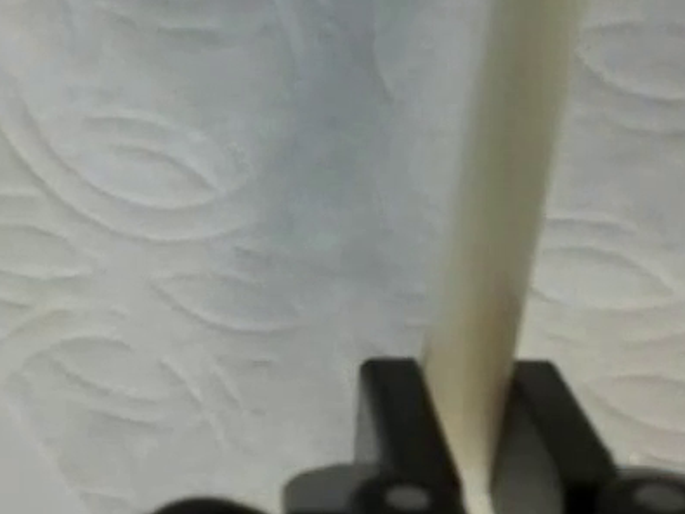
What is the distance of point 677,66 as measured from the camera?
0.18 meters

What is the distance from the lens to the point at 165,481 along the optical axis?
0.23m

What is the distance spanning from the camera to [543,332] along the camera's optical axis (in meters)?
0.20

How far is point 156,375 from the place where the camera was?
0.22 meters

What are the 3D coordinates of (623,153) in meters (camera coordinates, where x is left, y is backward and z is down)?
(-0.040, -0.188, -0.015)

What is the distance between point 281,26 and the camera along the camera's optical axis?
0.19 metres

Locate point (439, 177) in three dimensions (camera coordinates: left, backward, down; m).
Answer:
(-0.014, -0.194, -0.012)

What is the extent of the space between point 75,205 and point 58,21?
0.101 feet

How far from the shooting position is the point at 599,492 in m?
0.13

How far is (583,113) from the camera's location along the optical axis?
0.19 metres

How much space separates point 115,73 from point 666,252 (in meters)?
0.09

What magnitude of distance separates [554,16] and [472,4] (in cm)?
1.4

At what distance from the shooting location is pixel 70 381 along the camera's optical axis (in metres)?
0.22

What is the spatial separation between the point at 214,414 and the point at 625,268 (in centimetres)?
7.3

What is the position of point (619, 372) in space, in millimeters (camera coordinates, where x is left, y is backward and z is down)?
(-43, -202, 18)

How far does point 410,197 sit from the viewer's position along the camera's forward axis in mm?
196
